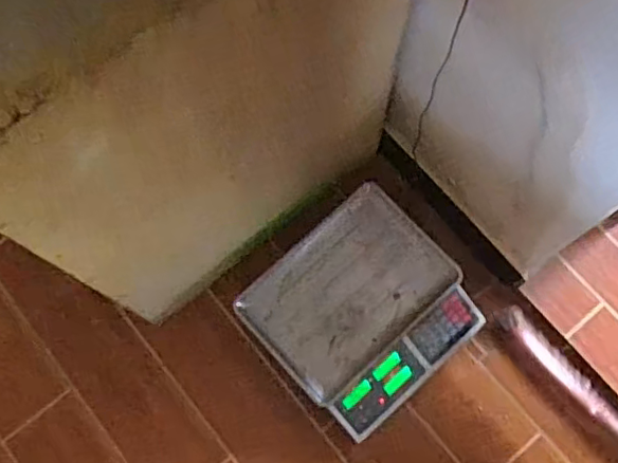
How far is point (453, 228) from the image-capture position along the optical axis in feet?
4.12

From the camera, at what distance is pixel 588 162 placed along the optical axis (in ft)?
2.50

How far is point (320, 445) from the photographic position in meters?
1.19

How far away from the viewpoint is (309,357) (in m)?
1.08

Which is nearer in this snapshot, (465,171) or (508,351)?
(465,171)

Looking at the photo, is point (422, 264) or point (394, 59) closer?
point (394, 59)

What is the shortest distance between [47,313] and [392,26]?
2.604ft

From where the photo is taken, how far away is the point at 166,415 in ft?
3.90

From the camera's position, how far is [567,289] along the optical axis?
1173mm

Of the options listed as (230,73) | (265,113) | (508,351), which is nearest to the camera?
(230,73)

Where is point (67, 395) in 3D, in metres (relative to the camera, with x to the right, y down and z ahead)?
(-0.438, 0.298, 1.172)

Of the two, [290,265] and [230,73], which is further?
[290,265]

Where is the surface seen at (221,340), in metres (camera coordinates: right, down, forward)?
(-0.162, 0.203, 1.198)

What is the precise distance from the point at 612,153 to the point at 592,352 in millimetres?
543

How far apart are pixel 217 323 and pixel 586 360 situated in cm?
66.4

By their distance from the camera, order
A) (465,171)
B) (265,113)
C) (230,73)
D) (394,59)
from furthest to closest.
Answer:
(465,171) → (394,59) → (265,113) → (230,73)

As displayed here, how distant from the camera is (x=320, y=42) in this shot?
73.8 centimetres

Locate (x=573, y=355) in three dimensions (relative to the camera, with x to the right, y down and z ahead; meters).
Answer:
(0.468, 0.221, 1.148)

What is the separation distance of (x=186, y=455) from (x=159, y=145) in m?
0.71

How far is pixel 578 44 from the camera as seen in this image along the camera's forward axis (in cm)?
64.0

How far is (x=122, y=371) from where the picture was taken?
1182 mm

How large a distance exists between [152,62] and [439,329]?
77.1 centimetres

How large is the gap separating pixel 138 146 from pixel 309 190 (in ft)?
1.87
